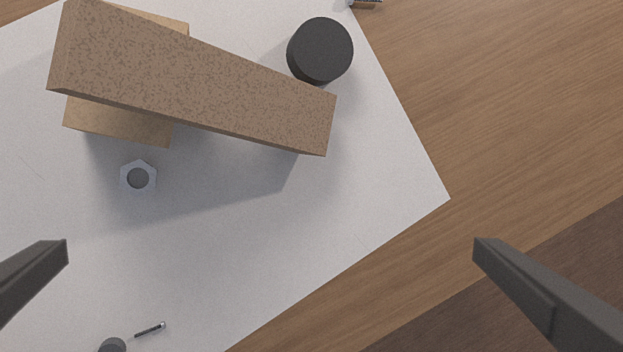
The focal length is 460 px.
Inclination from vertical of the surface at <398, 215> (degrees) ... 90
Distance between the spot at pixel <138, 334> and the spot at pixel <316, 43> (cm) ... 34
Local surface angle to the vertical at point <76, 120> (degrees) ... 90
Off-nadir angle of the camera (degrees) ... 14
